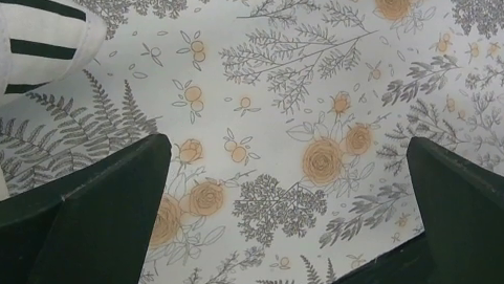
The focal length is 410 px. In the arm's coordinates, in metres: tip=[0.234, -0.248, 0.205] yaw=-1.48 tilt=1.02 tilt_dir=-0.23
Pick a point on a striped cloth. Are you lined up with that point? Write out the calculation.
Striped cloth: at (28, 37)
Where the gripper would land if it went straight down: (179, 133)
Gap right in the image ~ -0.087 m
Gap up in the image ~ 0.040 m
Image right, in the arm's axes = (cos(yaw), sin(yaw)) = (cos(-1.48), sin(-1.48)) = (0.091, -0.996)
Image up, in the arm's axes = (-sin(yaw), cos(yaw)) = (0.996, 0.091)
Move = gap right * image right + gap up * image up = -0.087 * (0.091, -0.996) + 0.040 * (0.996, 0.091) = (0.032, 0.090) m
New position = tip + move = (0.234, -0.248) + (0.032, 0.090) = (0.266, -0.158) m
Distance to move = sqrt(0.032**2 + 0.090**2) = 0.096 m
Lined up (within 0.02 m)? 0.096 >= 0.02, so no
